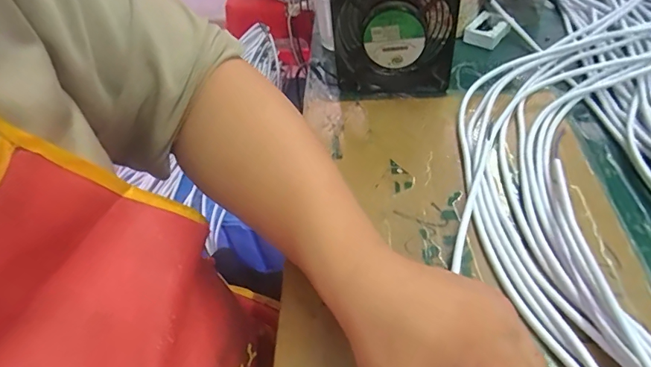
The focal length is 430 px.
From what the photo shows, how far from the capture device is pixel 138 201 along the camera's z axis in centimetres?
26.5

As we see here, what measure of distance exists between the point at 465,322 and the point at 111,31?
0.249 m

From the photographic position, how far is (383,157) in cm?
39.7

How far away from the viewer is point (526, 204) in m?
0.331

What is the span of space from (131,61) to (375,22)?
0.225 metres

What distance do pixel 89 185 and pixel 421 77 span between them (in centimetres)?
33.7

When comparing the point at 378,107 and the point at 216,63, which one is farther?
the point at 378,107

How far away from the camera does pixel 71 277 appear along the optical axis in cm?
22.9

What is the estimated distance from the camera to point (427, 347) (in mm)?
194

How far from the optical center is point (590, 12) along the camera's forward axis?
1.673ft

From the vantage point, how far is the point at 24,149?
0.199 metres

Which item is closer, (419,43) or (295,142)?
(295,142)

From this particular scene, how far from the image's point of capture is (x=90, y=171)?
0.757ft

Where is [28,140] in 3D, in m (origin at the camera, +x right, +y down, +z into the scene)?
(-0.128, -0.018, 0.201)

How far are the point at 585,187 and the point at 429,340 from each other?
235 mm

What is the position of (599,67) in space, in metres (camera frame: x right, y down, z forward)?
(0.279, -0.118, 0.415)

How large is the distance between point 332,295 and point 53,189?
14.4 centimetres

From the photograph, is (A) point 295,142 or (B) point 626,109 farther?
(B) point 626,109

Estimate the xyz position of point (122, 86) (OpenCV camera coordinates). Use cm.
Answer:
(-12.3, -5.9, 28.0)

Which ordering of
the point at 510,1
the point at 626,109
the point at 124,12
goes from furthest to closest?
the point at 510,1 → the point at 626,109 → the point at 124,12

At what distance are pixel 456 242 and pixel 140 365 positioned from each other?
0.223 m

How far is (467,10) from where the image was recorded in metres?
0.502

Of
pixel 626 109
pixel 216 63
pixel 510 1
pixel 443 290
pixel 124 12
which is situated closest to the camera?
pixel 443 290
